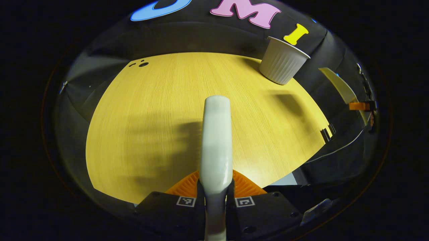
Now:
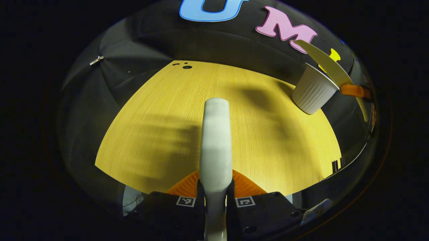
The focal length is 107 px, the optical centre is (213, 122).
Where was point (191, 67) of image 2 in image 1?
[147, 63]
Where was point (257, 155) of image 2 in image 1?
[232, 140]
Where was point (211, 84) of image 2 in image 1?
[167, 75]
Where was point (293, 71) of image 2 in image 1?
[257, 46]
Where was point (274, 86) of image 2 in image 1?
[239, 63]
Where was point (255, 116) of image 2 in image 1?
hidden
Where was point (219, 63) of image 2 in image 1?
[175, 52]
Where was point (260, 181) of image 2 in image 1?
[244, 169]
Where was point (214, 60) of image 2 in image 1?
[170, 50]
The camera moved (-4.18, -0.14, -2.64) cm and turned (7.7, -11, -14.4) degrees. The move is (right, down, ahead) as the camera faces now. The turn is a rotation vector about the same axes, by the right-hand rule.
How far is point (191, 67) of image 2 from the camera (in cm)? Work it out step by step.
In image 1: (147, 63)
Lens distortion: too large to triangulate
Depth by eye ≈ 50.2 cm
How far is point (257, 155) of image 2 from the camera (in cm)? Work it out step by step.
In image 1: (232, 140)
Lens distortion: too large to triangulate
Depth by eye ≈ 24.6 cm
